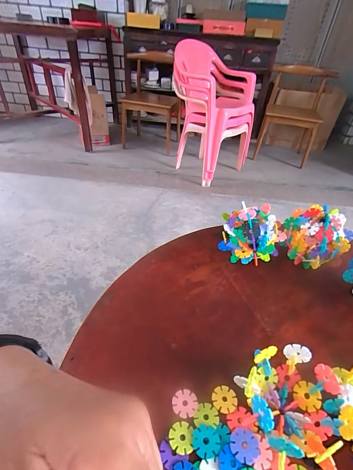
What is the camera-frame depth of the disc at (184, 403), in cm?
32.2
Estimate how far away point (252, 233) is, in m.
0.459
